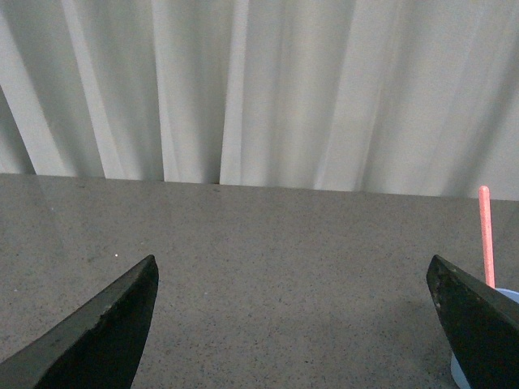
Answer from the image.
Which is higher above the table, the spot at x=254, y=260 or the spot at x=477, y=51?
the spot at x=477, y=51

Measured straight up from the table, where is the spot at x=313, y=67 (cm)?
~24.2 cm

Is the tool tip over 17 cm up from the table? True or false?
true

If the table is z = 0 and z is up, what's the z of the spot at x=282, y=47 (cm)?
~27.4 cm

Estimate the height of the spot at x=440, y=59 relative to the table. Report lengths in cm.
~26.6 cm

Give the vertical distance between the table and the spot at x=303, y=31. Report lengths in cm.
~30.0 cm

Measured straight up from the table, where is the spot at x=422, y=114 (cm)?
~17.4 cm

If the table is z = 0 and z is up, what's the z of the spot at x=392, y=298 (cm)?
~0.0 cm

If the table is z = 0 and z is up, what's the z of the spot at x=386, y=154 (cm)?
~8.5 cm

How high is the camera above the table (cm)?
~33.6 cm

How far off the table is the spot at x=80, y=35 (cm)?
~28.9 cm

